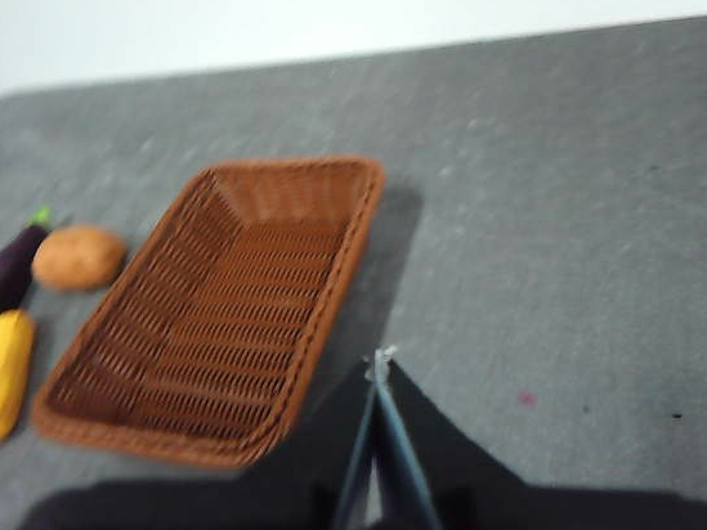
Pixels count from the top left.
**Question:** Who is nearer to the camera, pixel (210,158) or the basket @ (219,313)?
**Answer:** The basket @ (219,313) is in front.

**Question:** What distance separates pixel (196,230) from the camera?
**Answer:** Roughly 53.3 centimeters.

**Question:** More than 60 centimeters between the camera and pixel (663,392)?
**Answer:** No.

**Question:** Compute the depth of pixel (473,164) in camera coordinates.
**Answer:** 56.3 centimeters.

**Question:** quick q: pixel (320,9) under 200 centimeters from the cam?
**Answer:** Yes.

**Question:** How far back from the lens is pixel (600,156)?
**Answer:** It's 52.4 centimeters away.

